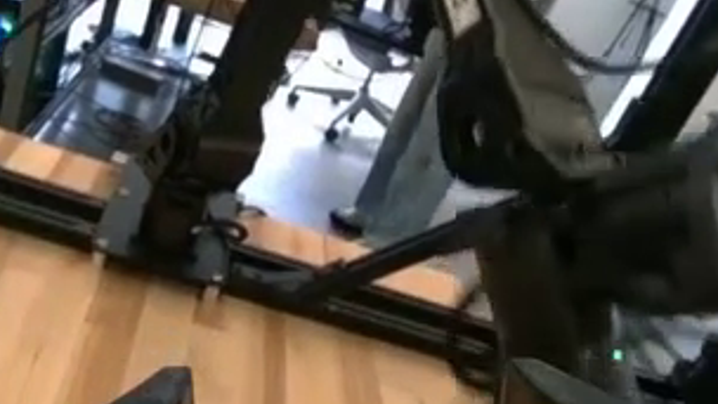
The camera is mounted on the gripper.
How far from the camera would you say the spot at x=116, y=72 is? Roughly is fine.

272 cm.

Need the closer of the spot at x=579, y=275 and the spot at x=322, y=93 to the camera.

The closer one is the spot at x=579, y=275.

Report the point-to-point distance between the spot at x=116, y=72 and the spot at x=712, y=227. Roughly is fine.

They're about 265 cm apart.

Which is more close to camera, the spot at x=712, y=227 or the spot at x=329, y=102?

I'd say the spot at x=712, y=227.

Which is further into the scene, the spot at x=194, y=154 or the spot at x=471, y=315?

The spot at x=471, y=315, I'd say.

